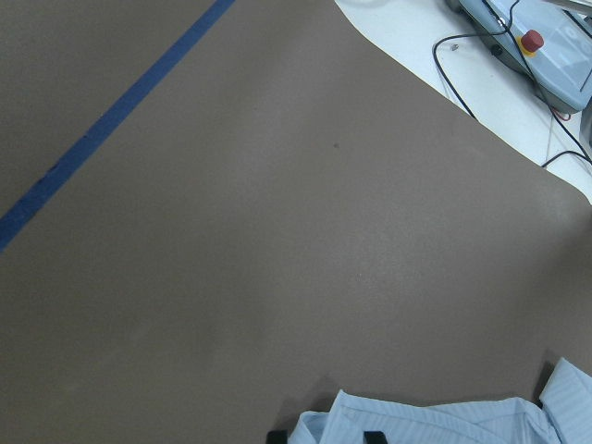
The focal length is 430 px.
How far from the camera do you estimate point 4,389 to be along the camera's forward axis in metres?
0.178

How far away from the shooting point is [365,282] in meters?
0.269

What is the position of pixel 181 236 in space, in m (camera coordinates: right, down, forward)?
(-0.062, 0.006, 0.232)

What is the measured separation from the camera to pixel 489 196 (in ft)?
1.135

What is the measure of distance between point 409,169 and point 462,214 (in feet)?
0.176

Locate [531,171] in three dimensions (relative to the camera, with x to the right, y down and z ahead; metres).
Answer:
(0.208, -0.047, 0.380)

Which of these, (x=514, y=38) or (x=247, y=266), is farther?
(x=514, y=38)

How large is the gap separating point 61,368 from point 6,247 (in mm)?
62

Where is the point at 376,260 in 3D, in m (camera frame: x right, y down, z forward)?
(0.052, 0.023, 0.278)

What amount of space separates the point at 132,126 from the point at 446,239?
0.221 m

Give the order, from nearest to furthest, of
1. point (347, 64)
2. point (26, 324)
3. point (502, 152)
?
1. point (26, 324)
2. point (347, 64)
3. point (502, 152)

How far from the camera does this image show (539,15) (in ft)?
2.173

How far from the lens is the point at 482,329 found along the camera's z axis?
0.958 feet

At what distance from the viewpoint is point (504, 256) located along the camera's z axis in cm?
32.7

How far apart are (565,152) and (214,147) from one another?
55.8cm

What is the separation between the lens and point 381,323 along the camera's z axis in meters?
0.262

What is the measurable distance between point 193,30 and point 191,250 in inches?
6.08

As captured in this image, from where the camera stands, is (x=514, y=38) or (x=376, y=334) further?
(x=514, y=38)

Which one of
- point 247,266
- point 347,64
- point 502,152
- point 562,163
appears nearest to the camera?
point 247,266

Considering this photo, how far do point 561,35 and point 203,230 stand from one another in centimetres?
70.3

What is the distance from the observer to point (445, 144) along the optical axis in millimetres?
348

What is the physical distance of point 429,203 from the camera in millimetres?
316

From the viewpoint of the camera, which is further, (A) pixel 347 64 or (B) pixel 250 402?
(A) pixel 347 64
